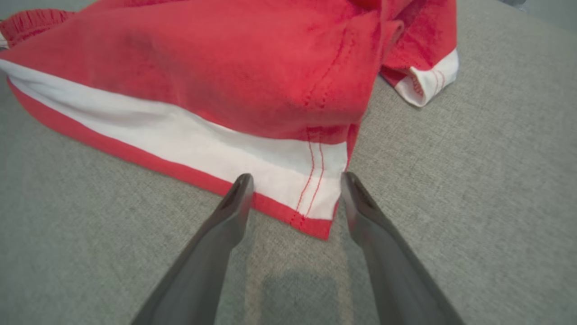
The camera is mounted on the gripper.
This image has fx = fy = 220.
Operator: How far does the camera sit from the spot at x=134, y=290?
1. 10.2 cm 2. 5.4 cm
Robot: 1
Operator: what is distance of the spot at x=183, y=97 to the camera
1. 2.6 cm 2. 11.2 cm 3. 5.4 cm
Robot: 2
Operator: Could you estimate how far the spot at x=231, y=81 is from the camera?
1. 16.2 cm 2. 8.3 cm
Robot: 2
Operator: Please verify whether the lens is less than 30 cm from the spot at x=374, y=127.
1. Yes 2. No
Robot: 1
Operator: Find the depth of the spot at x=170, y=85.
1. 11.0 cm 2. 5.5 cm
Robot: 1
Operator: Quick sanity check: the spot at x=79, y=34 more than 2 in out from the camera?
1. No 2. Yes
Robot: 2
